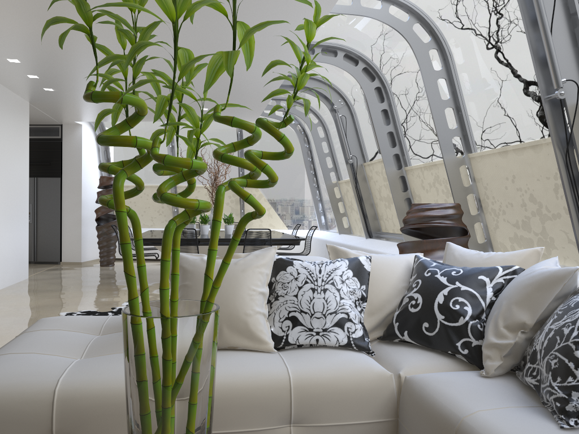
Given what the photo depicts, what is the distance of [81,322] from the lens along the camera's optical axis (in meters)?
2.91

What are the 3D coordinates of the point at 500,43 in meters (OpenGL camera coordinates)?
(1.75, 1.44, -4.16)

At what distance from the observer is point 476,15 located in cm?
430

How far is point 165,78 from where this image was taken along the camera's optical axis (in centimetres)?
126

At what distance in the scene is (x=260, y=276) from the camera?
2517 mm

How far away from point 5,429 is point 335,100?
22.2 feet

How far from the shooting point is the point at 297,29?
1076 mm

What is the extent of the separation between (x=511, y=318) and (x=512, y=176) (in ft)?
8.84

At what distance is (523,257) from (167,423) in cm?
219

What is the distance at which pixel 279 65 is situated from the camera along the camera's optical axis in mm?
6031

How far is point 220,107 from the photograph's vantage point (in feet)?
3.62

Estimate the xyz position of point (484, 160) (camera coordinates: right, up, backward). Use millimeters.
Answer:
(1838, 529, -4717)

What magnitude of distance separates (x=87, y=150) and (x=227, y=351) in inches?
370

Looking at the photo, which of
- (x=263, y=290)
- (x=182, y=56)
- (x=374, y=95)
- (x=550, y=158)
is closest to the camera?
(x=182, y=56)

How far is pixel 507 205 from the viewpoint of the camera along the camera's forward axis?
4.58 meters

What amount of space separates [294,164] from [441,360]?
9114mm

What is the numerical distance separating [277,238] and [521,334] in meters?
5.35

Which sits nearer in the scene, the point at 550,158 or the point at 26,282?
the point at 550,158

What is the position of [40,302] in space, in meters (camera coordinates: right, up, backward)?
(-3.05, -1.05, -6.14)

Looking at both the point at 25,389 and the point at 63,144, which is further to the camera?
the point at 63,144

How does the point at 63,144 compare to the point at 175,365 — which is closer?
the point at 175,365

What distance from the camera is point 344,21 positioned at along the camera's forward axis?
5.53 metres

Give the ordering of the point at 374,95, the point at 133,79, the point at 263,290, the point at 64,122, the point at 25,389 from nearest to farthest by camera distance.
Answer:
the point at 133,79 → the point at 25,389 → the point at 263,290 → the point at 374,95 → the point at 64,122
